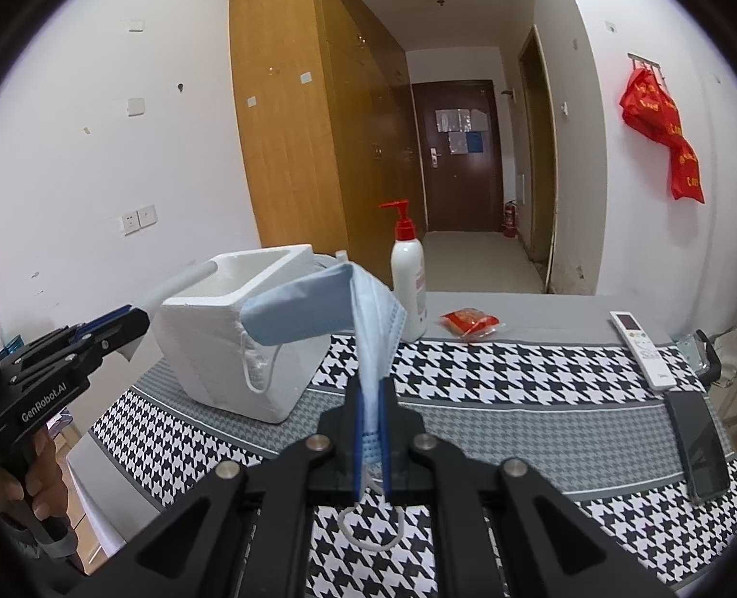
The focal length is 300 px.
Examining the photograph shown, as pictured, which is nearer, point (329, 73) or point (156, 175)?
point (156, 175)

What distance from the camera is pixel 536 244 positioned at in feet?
8.062

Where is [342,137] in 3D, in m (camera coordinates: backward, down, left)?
(-1.391, -0.858, 0.138)

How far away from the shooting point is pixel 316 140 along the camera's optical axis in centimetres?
131.4

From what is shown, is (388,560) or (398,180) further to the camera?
(398,180)

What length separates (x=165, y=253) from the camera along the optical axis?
3.528 feet

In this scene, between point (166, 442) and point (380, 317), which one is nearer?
point (380, 317)

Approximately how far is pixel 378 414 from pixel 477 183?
3867 millimetres

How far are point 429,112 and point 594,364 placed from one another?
3781mm

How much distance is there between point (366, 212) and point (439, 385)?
1567 mm

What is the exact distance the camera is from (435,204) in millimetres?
3686

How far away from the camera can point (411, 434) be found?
0.084m

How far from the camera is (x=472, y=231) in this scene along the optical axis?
3.686m

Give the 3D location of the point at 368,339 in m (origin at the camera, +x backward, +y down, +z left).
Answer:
(-0.119, 0.017, 0.000)

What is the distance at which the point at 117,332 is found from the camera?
5.13 inches

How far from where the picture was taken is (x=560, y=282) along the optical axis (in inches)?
65.31

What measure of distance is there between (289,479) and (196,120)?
5.405 feet

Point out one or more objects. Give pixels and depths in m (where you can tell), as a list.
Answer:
- red snack packet [469,321]: 0.411 m
- remote control [639,346]
- worktop [537,414]: 0.265 m
- red-capped pump bottle [410,290]: 0.390 m
- dark phone [700,455]
- blue face mask [330,309]: 0.160 m
